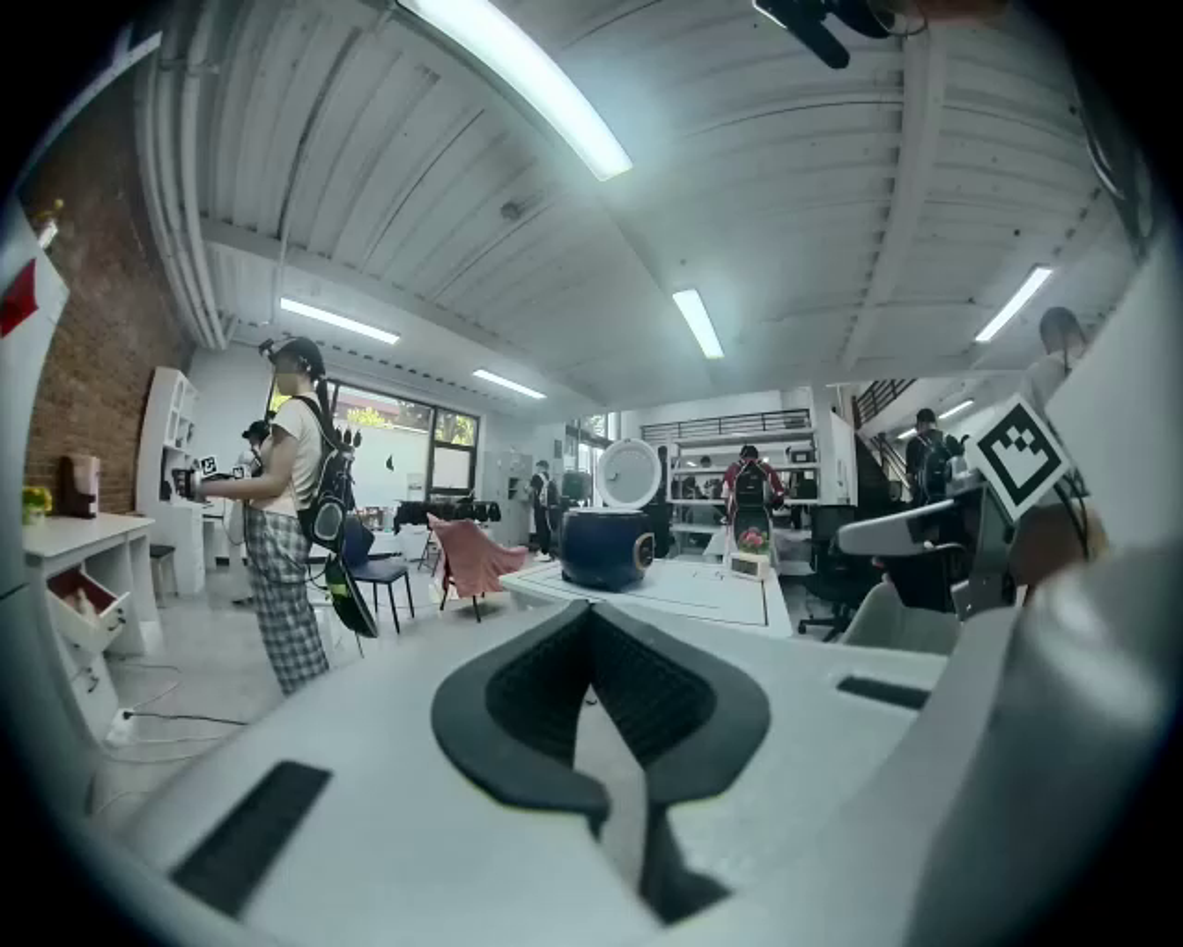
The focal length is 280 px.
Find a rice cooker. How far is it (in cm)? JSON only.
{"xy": [605, 544], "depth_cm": 73.6}
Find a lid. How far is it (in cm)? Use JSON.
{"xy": [631, 465], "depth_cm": 101.5}
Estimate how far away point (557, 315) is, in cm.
264.4
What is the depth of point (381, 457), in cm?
363.9
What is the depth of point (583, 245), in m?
1.737
